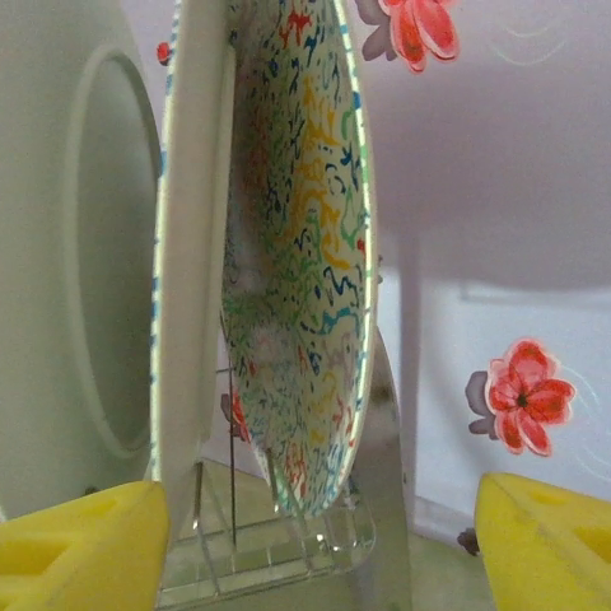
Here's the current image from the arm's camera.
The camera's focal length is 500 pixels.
<question>Does the plate seen at <45, 152> appear on the right-hand side relative to the gripper?</question>
<answer>no</answer>
<question>How much farther forward along the approach axis is the plate seen at <45, 152> than the fingertips, in m? Round it. Number only.</question>
<answer>0.07</answer>
